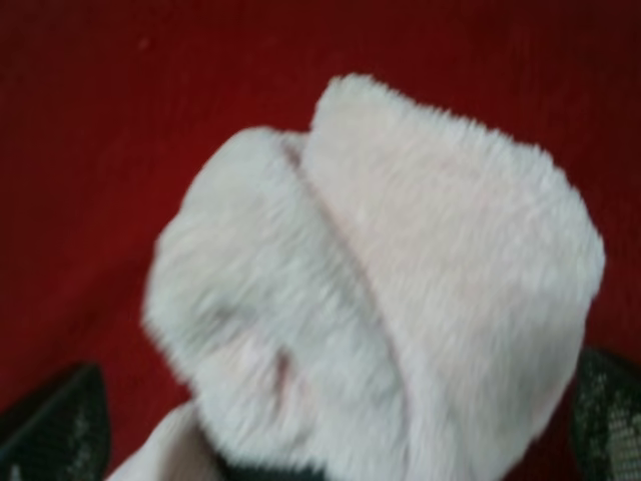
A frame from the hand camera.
[request] What distance separates the spot at <83, 190> from the camera? Tell me briefly.
[reply] That's 7.7 inches.
[request] Checking: how far is the spot at <581, 62> from my camera right now? Tell me briefly.
[reply] Roughly 7.8 inches.
[request] How far is the spot at <506, 100> from where the picture was taken? Tell me briefly.
[reply] 7.8 inches from the camera.
[request] Work out how far the spot at <200, 78> is from the camera's viewpoint. Tell me briefly.
[reply] The depth is 7.6 inches.
[request] Less than 20 inches from the camera: is that where the spot at <120, 362> is? Yes or no?
[reply] yes
[request] Tell me the distance from the viewpoint to the spot at <126, 409>. Tell me briefly.
[reply] The depth is 8.1 inches.
[request] From this vantage point, how far off is the spot at <473, 17>? Tell me briefly.
[reply] Somewhere near 7.6 inches.
